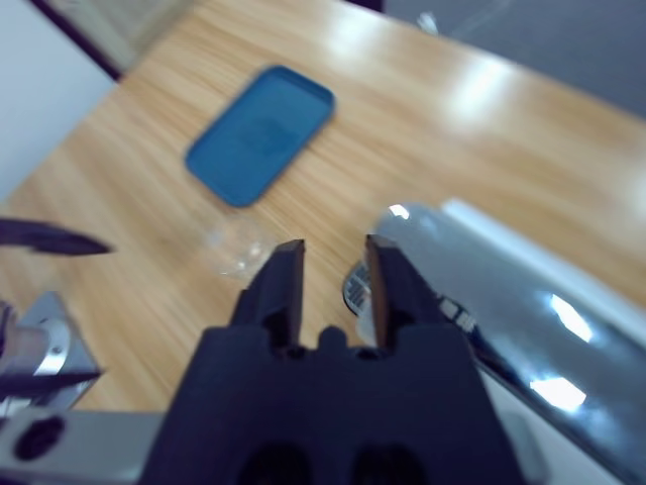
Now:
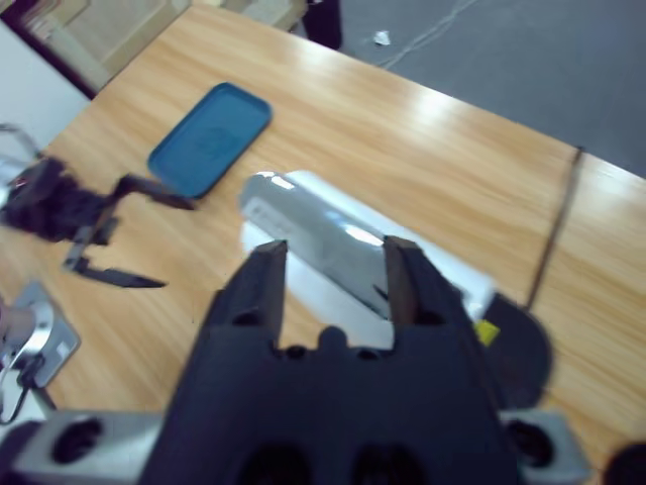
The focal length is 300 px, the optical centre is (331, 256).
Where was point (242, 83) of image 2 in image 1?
[297, 67]
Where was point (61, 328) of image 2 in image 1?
[78, 353]
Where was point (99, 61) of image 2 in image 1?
[124, 37]
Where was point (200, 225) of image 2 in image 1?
[247, 240]
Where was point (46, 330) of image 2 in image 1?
[61, 356]
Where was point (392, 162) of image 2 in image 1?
[492, 172]
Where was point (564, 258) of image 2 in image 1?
out of view
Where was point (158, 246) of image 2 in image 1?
[196, 261]
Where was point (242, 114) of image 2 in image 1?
[298, 105]
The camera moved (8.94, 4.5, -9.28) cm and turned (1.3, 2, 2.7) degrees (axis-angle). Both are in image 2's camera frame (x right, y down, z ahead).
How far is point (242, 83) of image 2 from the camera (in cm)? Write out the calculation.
Same point in image 1: (297, 67)
Lens distortion: small
Corrected for the turn = (297, 67) rotated by (-1.3, -2, -2.7) degrees = (278, 77)
Parallax in x = 278 − 242 = 36 px
Pixels from centre = 278 − 331 = -53 px
Depth = (focal length × move right − pixels from centre × move ahead) ÷ parallax = (300 × 8.94 − (-53) × (-9.28)) ÷ 36 = (2682 − 491.84) ÷ 36 = 2190.16 ÷ 36 = 60.8 cm
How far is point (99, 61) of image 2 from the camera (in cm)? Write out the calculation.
Same point in image 1: (124, 37)
Lens distortion: small
Corrected for the turn = (124, 37) rotated by (-1.3, -2, -2.7) degrees = (102, 52)
Parallax in y = 52 − 61 = -9 px, too small to triangulate
Estimated depth ≈ 83.9 cm
